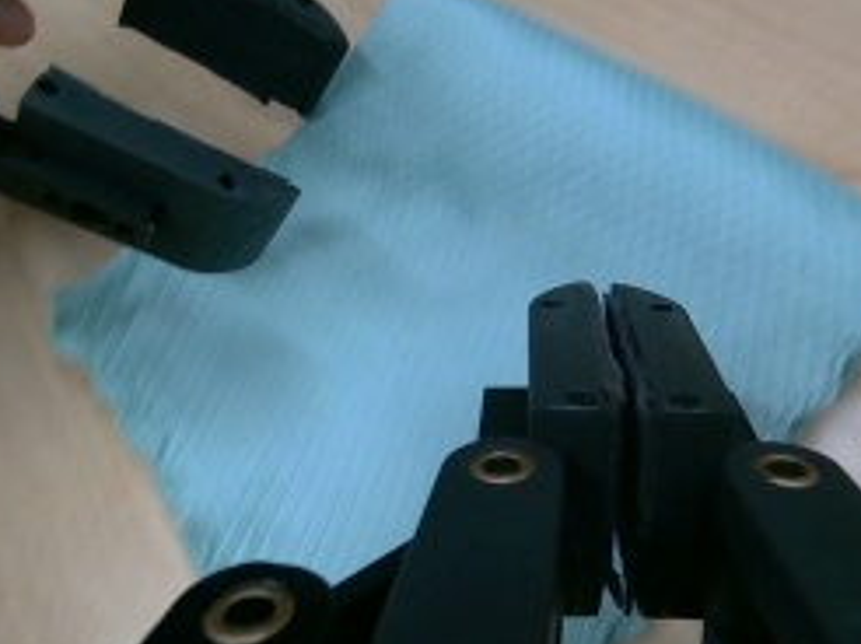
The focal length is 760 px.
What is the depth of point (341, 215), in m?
0.165
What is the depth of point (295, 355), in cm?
15.0
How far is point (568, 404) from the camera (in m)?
0.075
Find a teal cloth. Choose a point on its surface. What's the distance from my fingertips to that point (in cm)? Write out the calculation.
Where the fingertips would meet: at (597, 383), depth ~ 11.2 cm
Teal cloth: at (509, 173), depth ~ 15.7 cm
Forward = object depth - fingertip depth = 15.7 - 11.2 = 4.5 cm
Right of the fingertips ~ -1.4 cm
Down from the fingertips ~ -4.0 cm
Total distance = sqrt(forward**2 + right**2 + down**2) = sqrt(4.5**2 + (-1.4)**2 + (-4.0)**2) = 6.2 cm
